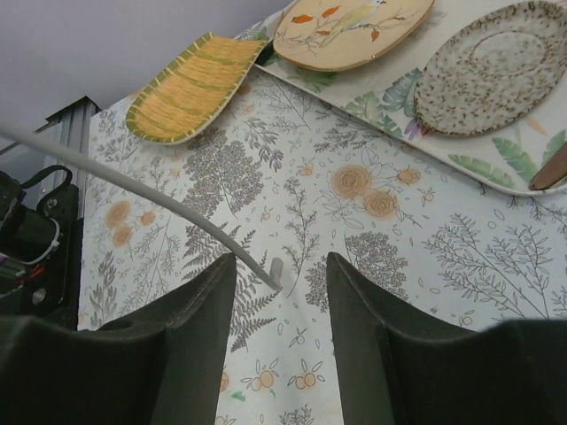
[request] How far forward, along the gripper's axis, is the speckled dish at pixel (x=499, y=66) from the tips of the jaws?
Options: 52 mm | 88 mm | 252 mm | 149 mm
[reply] 252 mm
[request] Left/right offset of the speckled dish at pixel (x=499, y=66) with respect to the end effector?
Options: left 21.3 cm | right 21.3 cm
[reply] right 21.3 cm
